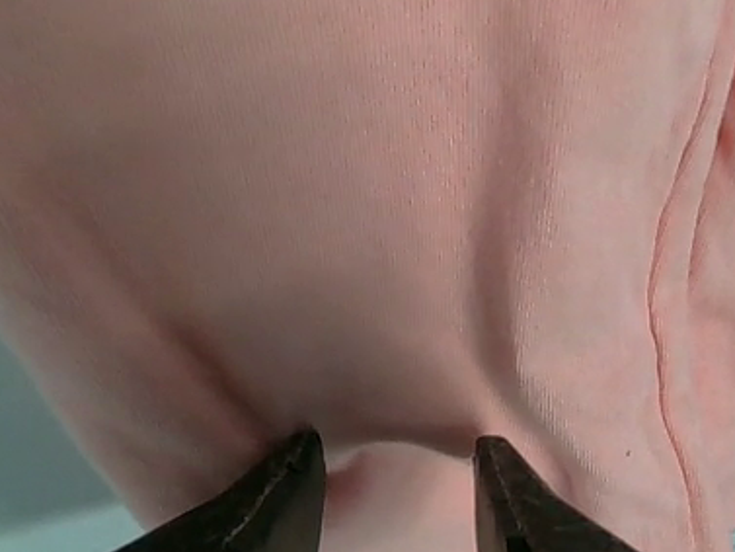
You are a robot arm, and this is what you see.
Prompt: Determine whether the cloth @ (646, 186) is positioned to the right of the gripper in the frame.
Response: Yes.

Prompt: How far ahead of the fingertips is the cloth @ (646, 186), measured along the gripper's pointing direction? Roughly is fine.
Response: 1 inch.

